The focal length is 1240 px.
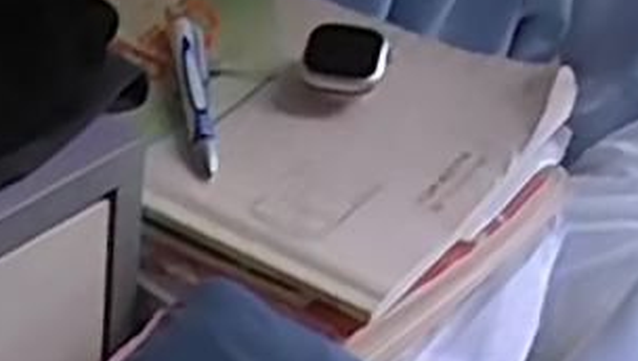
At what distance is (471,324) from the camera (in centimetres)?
62.7

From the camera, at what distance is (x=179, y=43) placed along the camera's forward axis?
65.2 centimetres

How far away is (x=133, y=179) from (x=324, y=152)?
13.7 cm

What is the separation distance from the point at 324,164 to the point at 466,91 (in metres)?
0.102

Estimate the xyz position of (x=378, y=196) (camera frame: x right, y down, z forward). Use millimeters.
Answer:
(27, 7, 578)

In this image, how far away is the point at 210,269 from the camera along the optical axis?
1.779 ft

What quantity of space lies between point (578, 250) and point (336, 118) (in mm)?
247

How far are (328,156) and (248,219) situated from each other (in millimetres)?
81

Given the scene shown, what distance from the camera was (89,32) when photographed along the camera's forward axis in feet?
1.570

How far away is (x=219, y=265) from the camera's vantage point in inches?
21.33

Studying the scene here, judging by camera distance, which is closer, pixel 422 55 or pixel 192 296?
pixel 192 296

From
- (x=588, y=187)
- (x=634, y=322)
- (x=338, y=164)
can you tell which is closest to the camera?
(x=634, y=322)

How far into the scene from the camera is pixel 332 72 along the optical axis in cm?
62.9

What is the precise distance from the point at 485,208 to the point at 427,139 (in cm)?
6.0

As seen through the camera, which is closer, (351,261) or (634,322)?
(634,322)

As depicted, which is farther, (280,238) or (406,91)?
(406,91)

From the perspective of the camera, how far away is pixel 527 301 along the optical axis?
0.626 metres

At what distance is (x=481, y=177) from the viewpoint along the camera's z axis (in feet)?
1.975

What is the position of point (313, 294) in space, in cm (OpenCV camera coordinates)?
(-0.2, 4.8, 52.1)

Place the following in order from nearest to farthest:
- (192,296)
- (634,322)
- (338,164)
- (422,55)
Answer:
(634,322) < (192,296) < (338,164) < (422,55)

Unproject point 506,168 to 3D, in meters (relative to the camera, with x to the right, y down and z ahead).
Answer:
(0.088, -0.005, 0.602)

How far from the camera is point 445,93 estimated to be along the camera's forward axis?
0.667m

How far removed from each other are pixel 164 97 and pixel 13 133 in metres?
0.184
